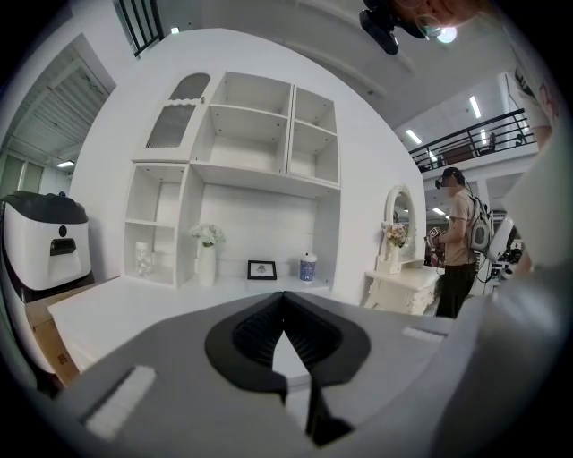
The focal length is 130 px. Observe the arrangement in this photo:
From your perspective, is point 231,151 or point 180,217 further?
point 231,151

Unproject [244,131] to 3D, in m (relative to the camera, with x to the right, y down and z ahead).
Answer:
(-0.226, -0.551, 0.662)

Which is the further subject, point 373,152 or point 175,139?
point 373,152

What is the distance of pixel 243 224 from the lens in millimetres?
740

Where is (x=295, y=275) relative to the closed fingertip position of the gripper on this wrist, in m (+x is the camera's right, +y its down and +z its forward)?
(0.057, 0.242, 0.692)

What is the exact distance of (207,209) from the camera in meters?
0.68

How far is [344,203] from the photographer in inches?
36.39

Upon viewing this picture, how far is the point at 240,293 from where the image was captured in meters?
0.50

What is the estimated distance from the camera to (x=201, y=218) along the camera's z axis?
0.68m

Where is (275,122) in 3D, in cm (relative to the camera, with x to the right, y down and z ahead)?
(-4.7, -53.8, 59.4)

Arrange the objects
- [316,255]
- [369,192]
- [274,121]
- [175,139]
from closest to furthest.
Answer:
[175,139] < [274,121] < [316,255] < [369,192]

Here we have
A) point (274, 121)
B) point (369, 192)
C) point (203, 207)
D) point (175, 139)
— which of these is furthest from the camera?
point (369, 192)

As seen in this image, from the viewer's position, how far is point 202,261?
0.50 meters

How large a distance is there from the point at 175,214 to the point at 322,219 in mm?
846

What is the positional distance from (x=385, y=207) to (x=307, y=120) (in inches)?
40.18

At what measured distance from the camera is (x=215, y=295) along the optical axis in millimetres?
454

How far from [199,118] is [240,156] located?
1.057 feet

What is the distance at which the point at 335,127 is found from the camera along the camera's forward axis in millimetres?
653

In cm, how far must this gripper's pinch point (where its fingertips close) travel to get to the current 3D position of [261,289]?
52.2

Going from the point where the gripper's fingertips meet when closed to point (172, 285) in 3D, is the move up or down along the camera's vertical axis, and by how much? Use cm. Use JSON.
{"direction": "down", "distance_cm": 17.9}

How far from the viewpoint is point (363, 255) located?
0.99 m

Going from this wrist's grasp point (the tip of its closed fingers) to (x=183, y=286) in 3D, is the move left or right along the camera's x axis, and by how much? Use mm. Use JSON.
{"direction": "left", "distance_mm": 429}

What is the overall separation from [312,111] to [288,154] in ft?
1.83

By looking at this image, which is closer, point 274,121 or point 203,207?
point 274,121

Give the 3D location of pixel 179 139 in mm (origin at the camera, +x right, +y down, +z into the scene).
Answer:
(-437, -364, 420)

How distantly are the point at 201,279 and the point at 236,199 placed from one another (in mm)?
453

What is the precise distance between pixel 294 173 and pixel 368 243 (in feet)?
2.85
